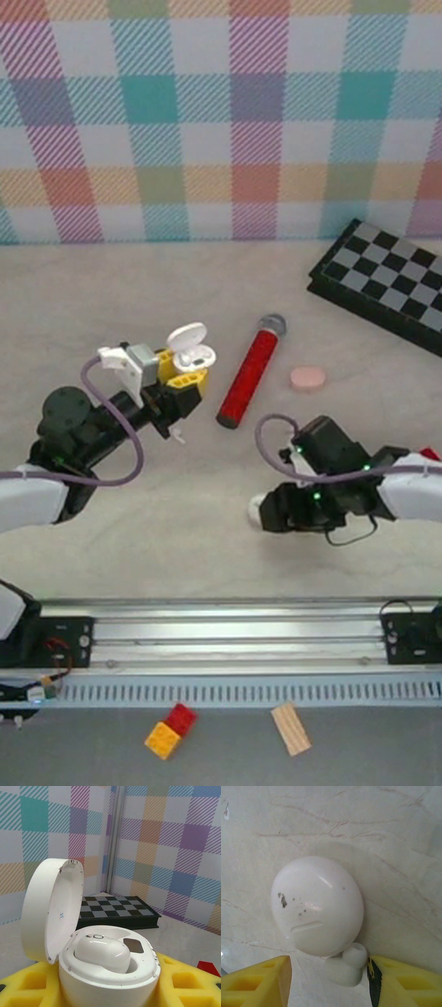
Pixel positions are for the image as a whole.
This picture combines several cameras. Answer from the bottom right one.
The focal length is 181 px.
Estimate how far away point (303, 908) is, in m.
0.080
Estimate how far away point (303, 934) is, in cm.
8.4
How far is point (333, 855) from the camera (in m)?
0.089
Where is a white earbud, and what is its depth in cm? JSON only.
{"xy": [318, 906], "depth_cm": 7.6}
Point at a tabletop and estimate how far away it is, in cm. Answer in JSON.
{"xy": [411, 854], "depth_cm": 7.0}
